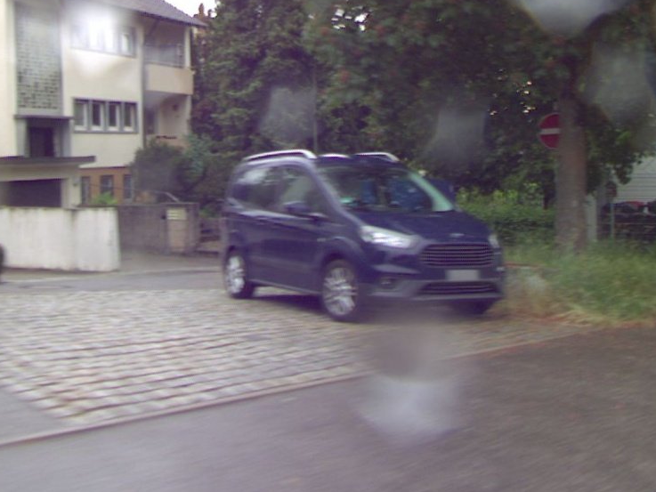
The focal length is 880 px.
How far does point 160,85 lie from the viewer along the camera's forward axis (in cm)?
3291

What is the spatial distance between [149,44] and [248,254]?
2723 cm

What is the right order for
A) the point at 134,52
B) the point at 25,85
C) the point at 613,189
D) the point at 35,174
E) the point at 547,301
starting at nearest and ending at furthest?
the point at 547,301
the point at 613,189
the point at 35,174
the point at 25,85
the point at 134,52

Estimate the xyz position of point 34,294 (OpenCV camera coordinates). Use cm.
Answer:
(-338, 55, 986)

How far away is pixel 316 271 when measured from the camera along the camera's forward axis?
927 centimetres

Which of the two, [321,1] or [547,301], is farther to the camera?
[321,1]

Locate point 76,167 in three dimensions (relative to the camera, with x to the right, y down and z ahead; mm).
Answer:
(-7345, -2171, 24957)

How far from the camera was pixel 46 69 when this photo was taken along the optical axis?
2734 centimetres

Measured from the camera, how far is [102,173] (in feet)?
99.5

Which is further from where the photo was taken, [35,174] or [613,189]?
[35,174]

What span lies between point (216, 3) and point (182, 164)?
6.90 m

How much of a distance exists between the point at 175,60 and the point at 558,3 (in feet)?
82.3

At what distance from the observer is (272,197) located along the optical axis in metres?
10.2

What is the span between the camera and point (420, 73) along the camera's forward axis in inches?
550

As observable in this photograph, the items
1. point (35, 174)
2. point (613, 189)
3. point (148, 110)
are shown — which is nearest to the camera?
point (613, 189)

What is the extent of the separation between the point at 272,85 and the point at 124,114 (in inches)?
279

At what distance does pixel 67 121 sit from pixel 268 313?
69.6 feet

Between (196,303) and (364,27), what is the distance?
4.09 metres

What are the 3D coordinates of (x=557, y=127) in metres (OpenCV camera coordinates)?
(3.75, -1.92, 15.40)

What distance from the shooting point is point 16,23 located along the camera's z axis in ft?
84.4

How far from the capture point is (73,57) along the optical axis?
28.4 meters

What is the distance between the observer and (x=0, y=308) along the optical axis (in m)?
8.10

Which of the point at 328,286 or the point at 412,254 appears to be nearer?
the point at 412,254
